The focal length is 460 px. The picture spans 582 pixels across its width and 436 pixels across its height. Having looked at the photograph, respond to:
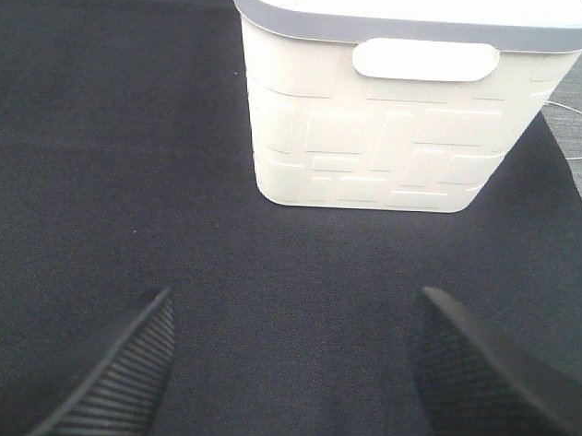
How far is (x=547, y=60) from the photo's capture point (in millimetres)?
287

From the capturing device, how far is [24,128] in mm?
486

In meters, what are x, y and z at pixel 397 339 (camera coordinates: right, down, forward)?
(0.086, 0.097, 0.375)

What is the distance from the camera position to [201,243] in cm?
41.6

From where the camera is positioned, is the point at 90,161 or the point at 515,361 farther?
the point at 90,161

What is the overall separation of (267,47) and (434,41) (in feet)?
0.332

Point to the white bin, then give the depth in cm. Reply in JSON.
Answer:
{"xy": [394, 116], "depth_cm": 33.3}

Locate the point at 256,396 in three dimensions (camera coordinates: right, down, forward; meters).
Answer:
(-0.025, 0.130, 0.342)

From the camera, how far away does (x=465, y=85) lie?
0.307m

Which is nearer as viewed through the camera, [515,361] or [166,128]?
[515,361]

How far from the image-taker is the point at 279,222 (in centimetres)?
43.6

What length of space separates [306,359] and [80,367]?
294mm

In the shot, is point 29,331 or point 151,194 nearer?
point 29,331

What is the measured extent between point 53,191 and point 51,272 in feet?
0.295

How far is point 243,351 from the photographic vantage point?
361 mm

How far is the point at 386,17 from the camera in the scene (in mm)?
261

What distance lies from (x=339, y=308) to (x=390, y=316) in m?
0.042

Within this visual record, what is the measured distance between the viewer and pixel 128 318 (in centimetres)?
10.0
